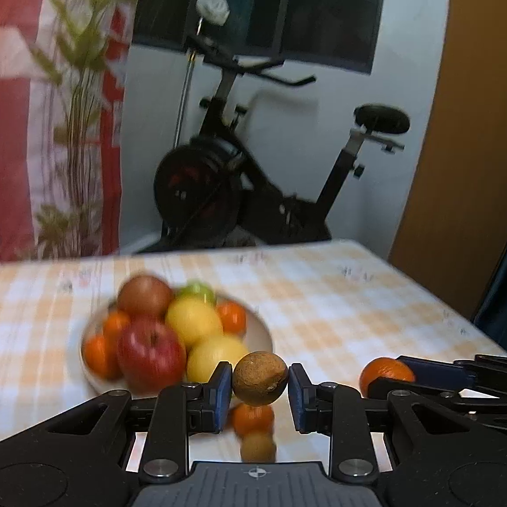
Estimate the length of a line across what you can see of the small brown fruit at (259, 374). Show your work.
True size ≈ 2.6 cm
Edges: (256, 406), (262, 351)
Size in pixels = √((262 - 256)² + (406 - 351)²) = 55 px
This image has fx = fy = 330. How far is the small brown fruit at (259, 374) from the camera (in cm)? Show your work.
Depth = focal length × true size / size in pixels = 330 × 2.6 / 55 = 15.6 cm
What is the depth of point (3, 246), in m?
0.603
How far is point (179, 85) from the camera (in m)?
1.419
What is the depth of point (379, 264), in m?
0.607
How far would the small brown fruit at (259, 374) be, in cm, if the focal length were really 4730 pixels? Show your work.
Depth = focal length × true size / size in pixels = 4730 × 2.6 / 55 = 223.6 cm
